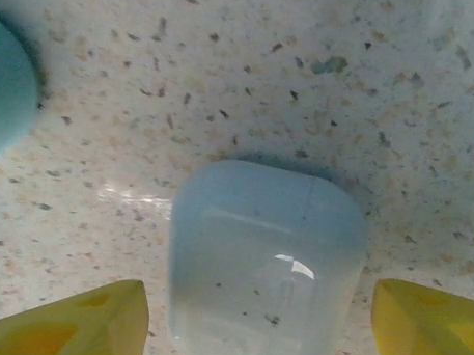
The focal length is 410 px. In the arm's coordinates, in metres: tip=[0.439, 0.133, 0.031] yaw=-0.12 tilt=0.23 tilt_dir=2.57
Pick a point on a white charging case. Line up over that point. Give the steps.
White charging case: pixel (263, 270)
Where the gripper would land: (259, 300)
Error right in the picture ~ 0.002 m
Error up in the picture ~ 0.009 m
Picture right, in the arm's axes = (cos(yaw), sin(yaw)) = (cos(-0.12), sin(-0.12)) = (0.993, -0.120)
Picture up, in the arm's axes = (-sin(yaw), cos(yaw)) = (0.120, 0.993)
Move = error right * picture right + error up * picture up = 0.002 * (0.993, -0.120) + 0.009 * (0.120, 0.993) = (0.003, 0.009) m
New position = tip + move = (0.439, 0.133) + (0.003, 0.009) = (0.442, 0.142) m
Length of the move = sqrt(0.003**2 + 0.009**2) = 0.009 m
Already lined up (within 0.02 m)? 0.009 < 0.02, so yes
